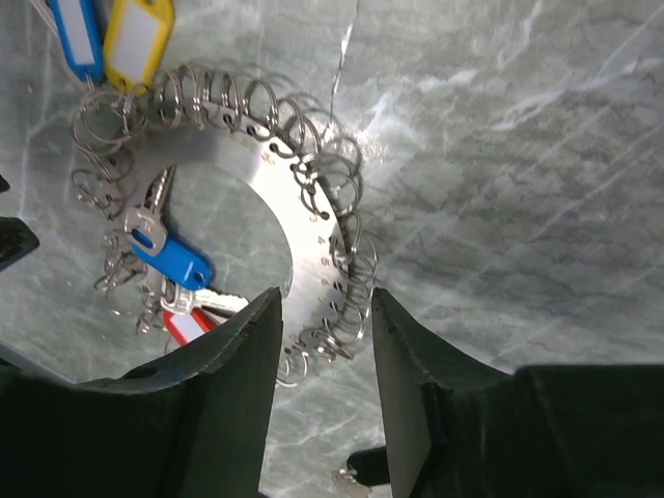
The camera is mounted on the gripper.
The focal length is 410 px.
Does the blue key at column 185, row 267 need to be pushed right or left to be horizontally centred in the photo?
right

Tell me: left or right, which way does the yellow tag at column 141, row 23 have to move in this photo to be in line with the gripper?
right

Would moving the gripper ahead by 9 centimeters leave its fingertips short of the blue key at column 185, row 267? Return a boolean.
false

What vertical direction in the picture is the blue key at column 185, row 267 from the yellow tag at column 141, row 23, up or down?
down

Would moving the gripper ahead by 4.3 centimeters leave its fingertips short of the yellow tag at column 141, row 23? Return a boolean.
true

